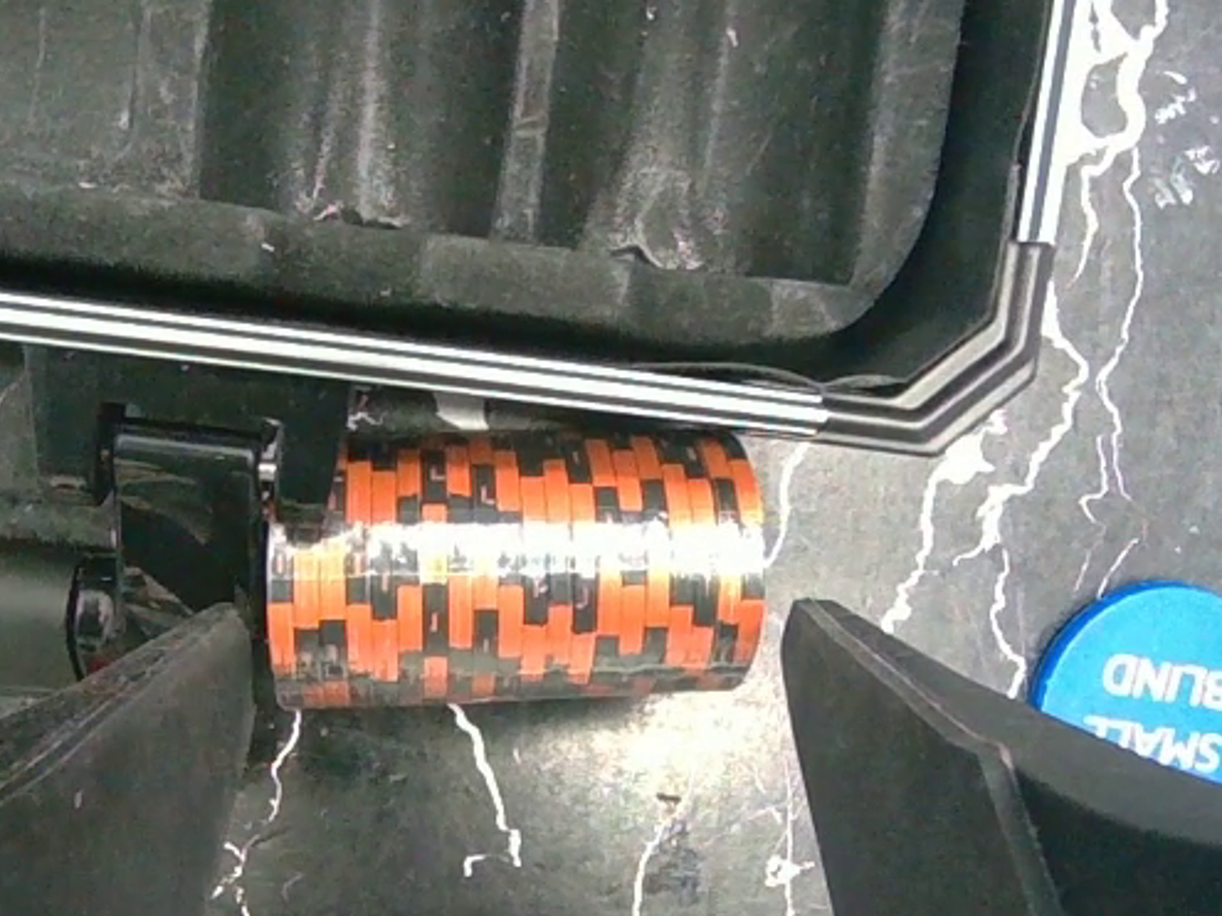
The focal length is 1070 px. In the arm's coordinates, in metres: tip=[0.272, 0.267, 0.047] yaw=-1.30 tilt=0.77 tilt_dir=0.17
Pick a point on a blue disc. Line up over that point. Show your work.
Blue disc: at (1159, 675)
Going straight down, the gripper lands at: (476, 614)
Error right in the image ≈ 0.128 m
Error up in the image ≈ -0.022 m
Image right, in the arm's axes = (cos(yaw), sin(yaw)) = (cos(-1.30), sin(-1.30)) = (0.267, -0.964)
Image up, in the arm's axes = (-sin(yaw), cos(yaw)) = (0.964, 0.267)
Move = error right × image right + error up × image up = 0.128 × (0.267, -0.964) + (-0.022) × (0.964, 0.267) = (0.013, -0.129) m
New position = tip + move = (0.272, 0.267) + (0.013, -0.129) = (0.285, 0.138) m
Length of the move = √(0.013² + (-0.129)²) = 0.130 m
Lined up before moving (within 0.02 m)? 0.130 ≥ 0.02, so no
